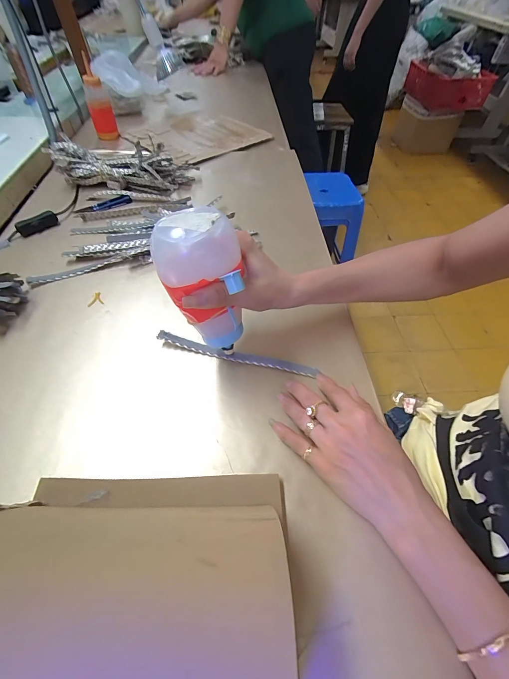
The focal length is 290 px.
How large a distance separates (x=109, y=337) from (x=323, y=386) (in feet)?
0.858

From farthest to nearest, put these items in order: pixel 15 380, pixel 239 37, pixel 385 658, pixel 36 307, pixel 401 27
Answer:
1. pixel 401 27
2. pixel 239 37
3. pixel 36 307
4. pixel 15 380
5. pixel 385 658

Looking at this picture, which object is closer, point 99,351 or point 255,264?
point 255,264

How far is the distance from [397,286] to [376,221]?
5.887ft

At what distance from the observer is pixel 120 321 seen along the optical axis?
0.375 metres

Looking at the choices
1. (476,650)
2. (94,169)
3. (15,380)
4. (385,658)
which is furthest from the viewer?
(94,169)

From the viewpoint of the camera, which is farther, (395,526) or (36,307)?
(36,307)

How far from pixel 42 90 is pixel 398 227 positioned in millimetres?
1870

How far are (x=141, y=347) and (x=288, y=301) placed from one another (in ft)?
0.610

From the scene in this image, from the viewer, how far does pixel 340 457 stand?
0.800 ft

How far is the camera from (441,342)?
127.6cm

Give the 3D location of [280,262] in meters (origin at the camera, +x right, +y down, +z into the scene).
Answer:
(0.044, -0.130, 0.497)

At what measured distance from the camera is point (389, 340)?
1270 millimetres

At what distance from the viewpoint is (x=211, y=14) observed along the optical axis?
1.531 metres

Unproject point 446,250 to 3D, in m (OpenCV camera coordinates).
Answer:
(0.214, -0.098, 0.325)

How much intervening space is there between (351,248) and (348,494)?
113.2cm

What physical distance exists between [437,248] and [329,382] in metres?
0.197

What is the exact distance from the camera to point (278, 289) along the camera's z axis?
28.9 centimetres

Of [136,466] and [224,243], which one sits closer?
[224,243]

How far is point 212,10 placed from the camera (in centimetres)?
147.8

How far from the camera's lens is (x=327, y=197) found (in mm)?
1109

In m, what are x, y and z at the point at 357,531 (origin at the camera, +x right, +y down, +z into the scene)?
(0.084, 0.158, 0.240)

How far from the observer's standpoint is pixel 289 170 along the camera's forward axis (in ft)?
2.044
